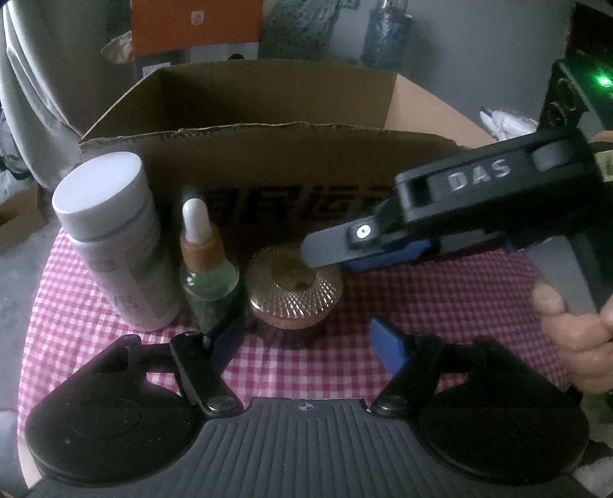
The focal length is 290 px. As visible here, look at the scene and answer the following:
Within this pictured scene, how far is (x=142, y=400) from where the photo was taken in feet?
0.186

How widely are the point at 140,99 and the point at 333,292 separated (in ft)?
0.758

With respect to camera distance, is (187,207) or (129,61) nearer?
(187,207)

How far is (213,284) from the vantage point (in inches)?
5.21

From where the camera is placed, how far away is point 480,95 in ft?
5.475

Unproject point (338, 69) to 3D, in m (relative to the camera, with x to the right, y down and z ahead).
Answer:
(0.038, -0.221, 0.294)

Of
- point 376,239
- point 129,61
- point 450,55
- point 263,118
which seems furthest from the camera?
point 450,55

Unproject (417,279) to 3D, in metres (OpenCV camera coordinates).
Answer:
(0.089, 0.021, 0.218)

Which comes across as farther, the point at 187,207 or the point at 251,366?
the point at 251,366

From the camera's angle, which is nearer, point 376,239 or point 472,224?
point 472,224

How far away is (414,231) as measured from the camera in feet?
0.314

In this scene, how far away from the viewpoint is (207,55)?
723mm

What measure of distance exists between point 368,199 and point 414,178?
10.1 centimetres

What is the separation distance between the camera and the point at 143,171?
112mm

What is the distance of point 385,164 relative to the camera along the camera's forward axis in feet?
0.548

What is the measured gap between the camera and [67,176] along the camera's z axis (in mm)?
102

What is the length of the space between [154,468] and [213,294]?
101 millimetres

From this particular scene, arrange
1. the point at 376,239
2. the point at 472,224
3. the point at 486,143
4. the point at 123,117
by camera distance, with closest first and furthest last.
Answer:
1. the point at 472,224
2. the point at 376,239
3. the point at 123,117
4. the point at 486,143

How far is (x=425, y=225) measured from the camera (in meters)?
0.090

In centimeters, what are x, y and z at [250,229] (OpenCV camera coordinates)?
(-3.7, -1.6, 18.4)

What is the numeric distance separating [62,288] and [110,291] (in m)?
0.101

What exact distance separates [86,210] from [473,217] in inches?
5.66

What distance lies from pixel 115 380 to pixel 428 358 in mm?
96
